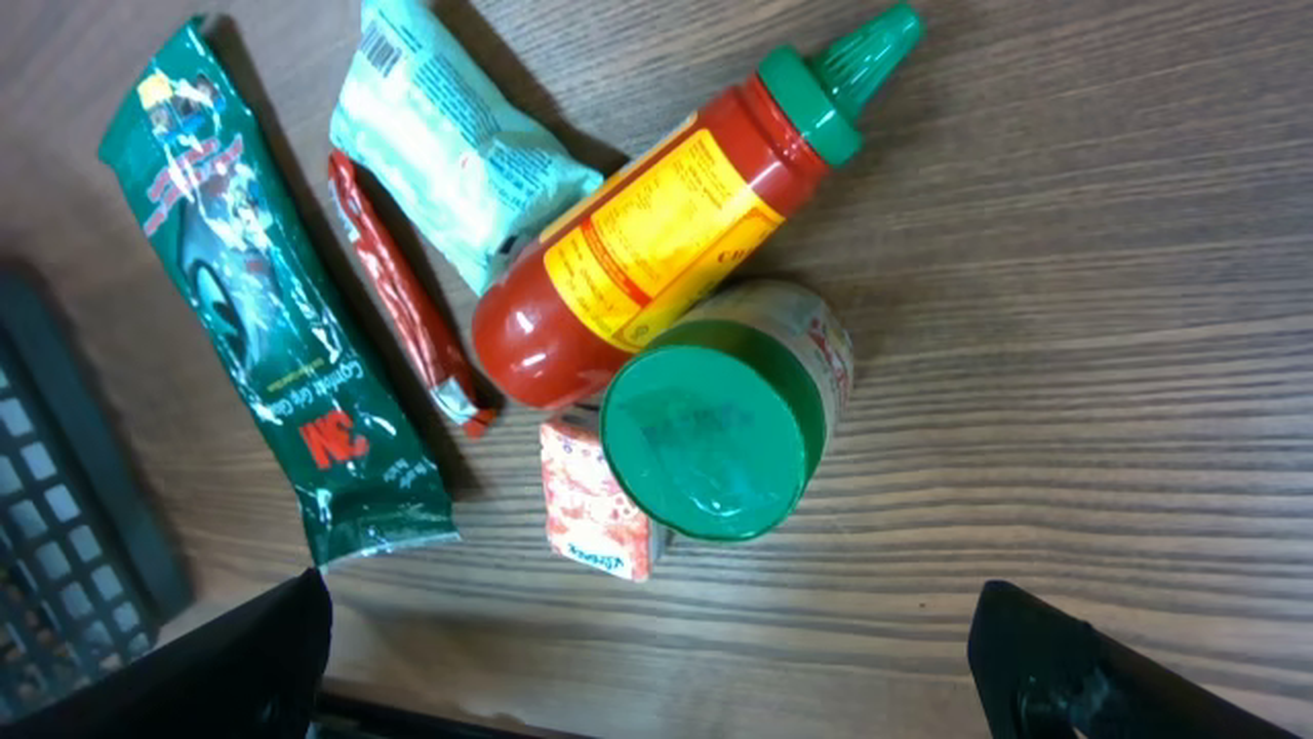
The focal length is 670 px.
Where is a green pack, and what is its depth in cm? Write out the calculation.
Location: (185, 152)
Edges: (143, 74), (395, 547)
Size in the image = √((395 − 143)² + (547 − 74)²) = 536 px
True size ≈ 28.4 cm
Depth = focal length × true size / size in the image = 670 × 28.4 / 536 = 35.5 cm
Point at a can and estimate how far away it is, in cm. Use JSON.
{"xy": [727, 399], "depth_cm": 18.6}
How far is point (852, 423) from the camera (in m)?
0.261
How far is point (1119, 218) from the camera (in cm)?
20.0
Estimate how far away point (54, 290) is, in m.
0.498
